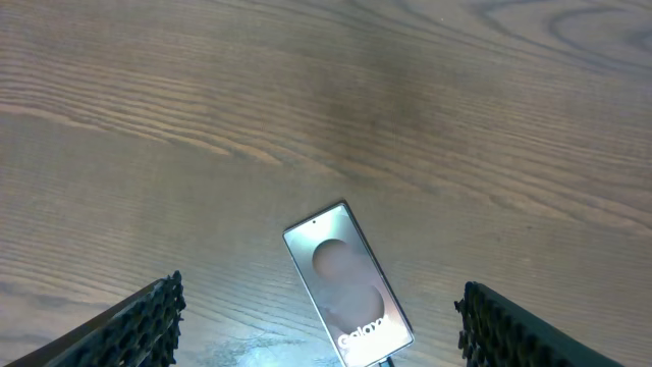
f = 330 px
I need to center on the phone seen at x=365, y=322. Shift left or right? right
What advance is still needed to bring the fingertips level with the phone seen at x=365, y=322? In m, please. Estimated 0.179 meters.
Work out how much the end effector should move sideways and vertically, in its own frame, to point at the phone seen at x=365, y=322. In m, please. It's 0.039 meters right and 0.214 meters down in the gripper's frame.
